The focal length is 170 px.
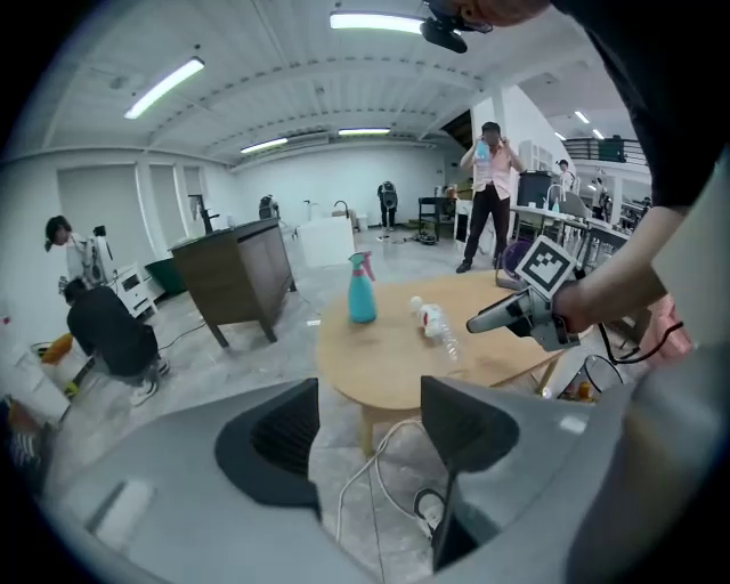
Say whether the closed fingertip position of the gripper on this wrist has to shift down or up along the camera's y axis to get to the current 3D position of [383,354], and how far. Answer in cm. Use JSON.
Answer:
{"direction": "down", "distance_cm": 7.8}

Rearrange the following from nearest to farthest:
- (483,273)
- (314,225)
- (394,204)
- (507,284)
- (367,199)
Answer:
1. (507,284)
2. (483,273)
3. (314,225)
4. (394,204)
5. (367,199)

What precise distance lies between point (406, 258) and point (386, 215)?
2782 millimetres

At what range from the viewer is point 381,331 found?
0.443 metres

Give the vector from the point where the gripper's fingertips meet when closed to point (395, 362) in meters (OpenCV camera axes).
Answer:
(0.050, 0.088, 0.243)

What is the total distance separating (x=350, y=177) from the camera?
4.609 meters

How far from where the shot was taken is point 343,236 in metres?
2.219

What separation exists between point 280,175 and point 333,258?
14.169 ft

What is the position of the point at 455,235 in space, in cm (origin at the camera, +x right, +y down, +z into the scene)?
(146.4, -101.4, 263.5)

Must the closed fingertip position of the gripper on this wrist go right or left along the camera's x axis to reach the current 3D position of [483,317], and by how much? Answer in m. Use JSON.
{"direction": "right", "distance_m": 0.175}

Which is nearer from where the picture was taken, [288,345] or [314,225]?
[288,345]

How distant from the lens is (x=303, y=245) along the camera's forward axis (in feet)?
7.231

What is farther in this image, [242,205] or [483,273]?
[242,205]

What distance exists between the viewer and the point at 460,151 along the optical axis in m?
4.117

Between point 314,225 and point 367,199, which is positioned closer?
point 314,225

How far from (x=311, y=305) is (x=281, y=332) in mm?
378

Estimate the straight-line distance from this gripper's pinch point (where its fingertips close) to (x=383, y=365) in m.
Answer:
0.257

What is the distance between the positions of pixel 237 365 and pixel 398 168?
19.619ft

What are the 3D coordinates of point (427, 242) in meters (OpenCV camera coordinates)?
(1.099, -1.000, 3.059)

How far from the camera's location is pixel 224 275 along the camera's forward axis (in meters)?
0.792

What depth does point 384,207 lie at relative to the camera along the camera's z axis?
14.468 feet

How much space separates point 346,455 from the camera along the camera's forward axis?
1.664 ft

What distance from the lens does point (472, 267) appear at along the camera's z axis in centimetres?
197.7

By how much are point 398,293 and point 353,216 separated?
493.2 centimetres

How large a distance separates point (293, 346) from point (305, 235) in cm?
162.0

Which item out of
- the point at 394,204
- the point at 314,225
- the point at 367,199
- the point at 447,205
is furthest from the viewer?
the point at 367,199

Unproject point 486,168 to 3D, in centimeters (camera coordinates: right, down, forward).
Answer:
(112.1, -121.5, 122.8)
